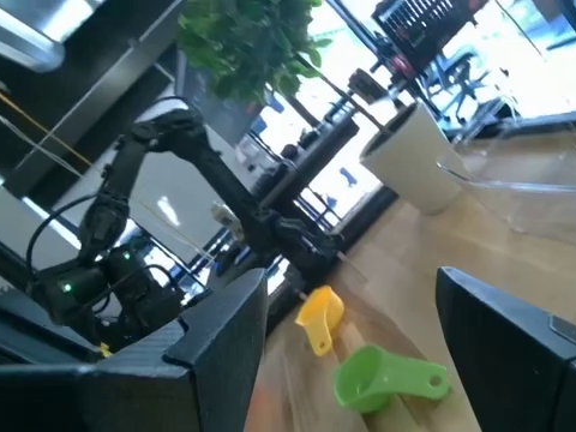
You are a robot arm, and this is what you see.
From the camera's viewpoint, the farther of the surface at (291, 223) and the surface at (491, 25) is the surface at (491, 25).
Seen from the camera, the surface at (409, 84) lies at a depth of 2.57 m.
The depth of the surface at (367, 41) is 3.28 m.
Out of the surface at (235, 354) and the surface at (385, 81), closest to the camera is the surface at (235, 354).
Along the camera's viewing axis, the surface at (387, 47) is 2.62 m out.
